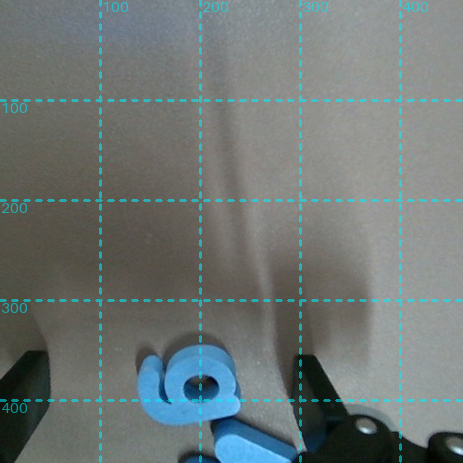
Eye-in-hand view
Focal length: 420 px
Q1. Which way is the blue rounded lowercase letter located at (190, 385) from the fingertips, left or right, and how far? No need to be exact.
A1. 8 mm right

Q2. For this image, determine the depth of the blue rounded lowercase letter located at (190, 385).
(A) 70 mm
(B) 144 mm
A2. B

